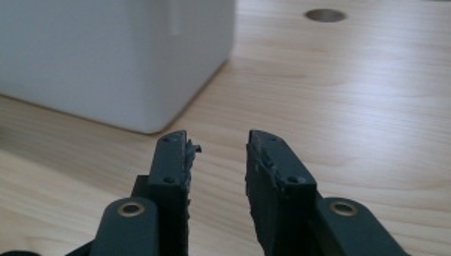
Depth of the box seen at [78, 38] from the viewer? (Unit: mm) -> 195 millimeters.
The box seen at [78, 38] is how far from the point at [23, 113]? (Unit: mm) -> 112 millimeters.
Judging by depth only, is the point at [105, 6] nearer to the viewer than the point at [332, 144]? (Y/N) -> Y.
